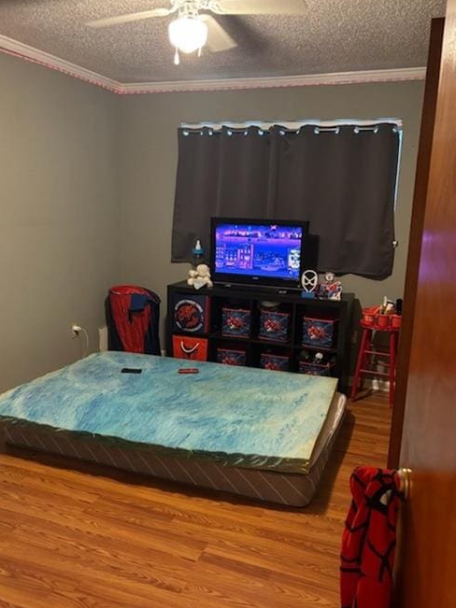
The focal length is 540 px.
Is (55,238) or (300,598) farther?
(55,238)

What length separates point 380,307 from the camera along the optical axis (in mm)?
4032

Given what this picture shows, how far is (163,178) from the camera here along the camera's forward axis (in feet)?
15.7

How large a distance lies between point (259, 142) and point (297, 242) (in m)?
0.91

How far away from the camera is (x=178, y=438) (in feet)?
8.81

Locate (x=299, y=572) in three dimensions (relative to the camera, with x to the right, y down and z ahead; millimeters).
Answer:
(287, 1079, 2127)

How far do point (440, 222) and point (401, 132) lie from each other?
11.6 feet

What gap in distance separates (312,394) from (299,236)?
1396mm

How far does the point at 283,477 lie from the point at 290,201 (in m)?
2.48

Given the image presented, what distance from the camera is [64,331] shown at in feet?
14.0

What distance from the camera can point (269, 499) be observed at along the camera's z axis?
260cm

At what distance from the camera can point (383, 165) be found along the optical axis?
4095 mm

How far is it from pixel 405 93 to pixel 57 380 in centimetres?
320

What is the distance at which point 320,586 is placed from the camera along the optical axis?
2.06 m

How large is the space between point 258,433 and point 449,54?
2116 millimetres

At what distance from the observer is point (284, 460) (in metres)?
2.49

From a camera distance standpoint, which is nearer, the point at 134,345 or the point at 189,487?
the point at 189,487

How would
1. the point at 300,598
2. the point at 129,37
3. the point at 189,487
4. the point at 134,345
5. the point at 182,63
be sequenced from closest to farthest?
the point at 300,598 < the point at 189,487 < the point at 129,37 < the point at 182,63 < the point at 134,345

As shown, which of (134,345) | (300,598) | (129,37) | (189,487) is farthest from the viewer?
(134,345)

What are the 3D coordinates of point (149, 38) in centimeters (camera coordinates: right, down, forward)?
(-48, -162, 330)

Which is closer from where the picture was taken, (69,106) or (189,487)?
(189,487)

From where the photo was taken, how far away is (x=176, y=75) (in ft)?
14.0

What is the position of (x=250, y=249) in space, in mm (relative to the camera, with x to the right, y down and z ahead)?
(182, -432, 4303)
